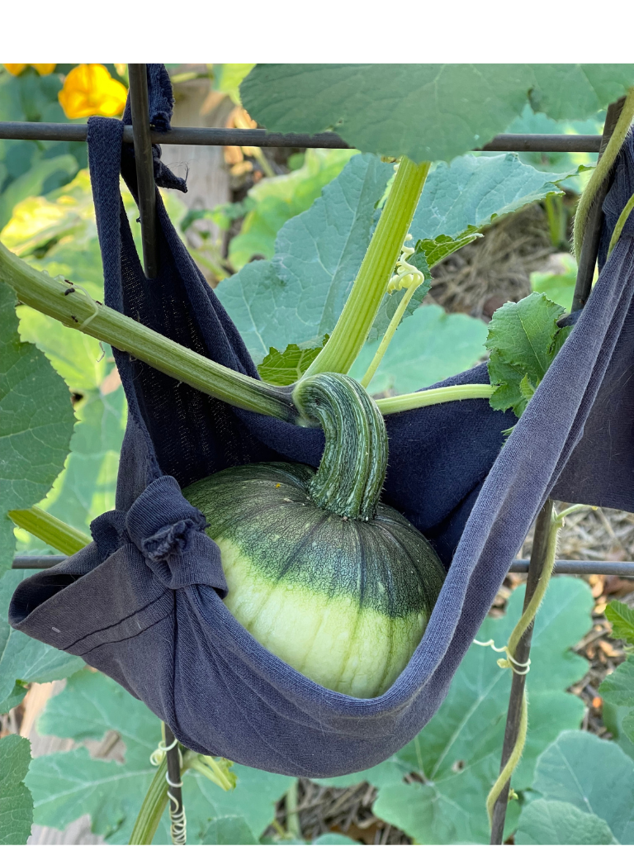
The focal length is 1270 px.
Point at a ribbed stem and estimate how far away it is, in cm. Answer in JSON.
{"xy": [345, 444], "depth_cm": 59.3}
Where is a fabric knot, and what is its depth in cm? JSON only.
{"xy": [172, 539], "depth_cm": 54.4}
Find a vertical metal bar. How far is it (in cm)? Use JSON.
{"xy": [546, 514], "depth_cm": 67.7}
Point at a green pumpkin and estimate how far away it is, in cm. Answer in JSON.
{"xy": [325, 552], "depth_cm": 57.5}
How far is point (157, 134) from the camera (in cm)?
58.2
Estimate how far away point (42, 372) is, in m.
0.570
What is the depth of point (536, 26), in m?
0.504
